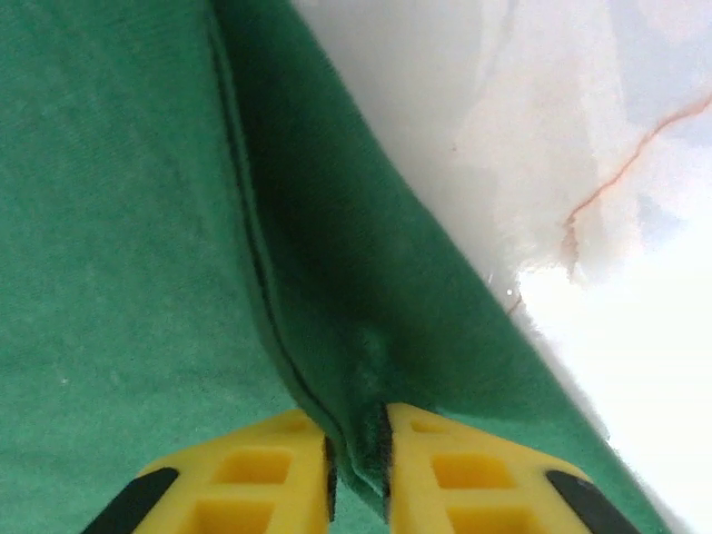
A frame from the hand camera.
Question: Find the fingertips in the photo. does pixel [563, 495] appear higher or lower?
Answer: In the photo, pixel [563, 495] appears lower than the fingertips.

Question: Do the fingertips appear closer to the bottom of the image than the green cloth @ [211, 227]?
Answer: Yes.

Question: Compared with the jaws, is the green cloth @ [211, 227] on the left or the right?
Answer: Measured against the claw, the green cloth lies left.

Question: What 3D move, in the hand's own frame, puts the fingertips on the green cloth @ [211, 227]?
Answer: Move the gripper 2.8 cm left, 4.2 cm up and 0.8 cm forward.

